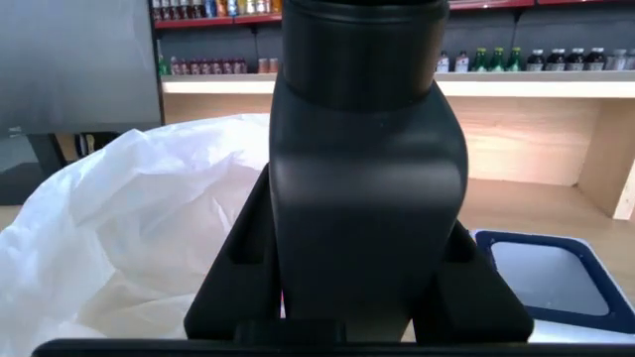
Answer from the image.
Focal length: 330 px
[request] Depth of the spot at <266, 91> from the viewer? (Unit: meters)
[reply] About 0.486 m.
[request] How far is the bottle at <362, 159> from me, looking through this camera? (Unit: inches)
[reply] About 2.2 in.
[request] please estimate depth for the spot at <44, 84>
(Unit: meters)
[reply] Depth: 0.547 m.
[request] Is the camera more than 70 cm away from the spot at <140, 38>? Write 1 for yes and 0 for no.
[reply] 0
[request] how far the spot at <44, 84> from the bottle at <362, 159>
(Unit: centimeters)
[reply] Close to 69.6 cm.
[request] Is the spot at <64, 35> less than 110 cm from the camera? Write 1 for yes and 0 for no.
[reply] 1
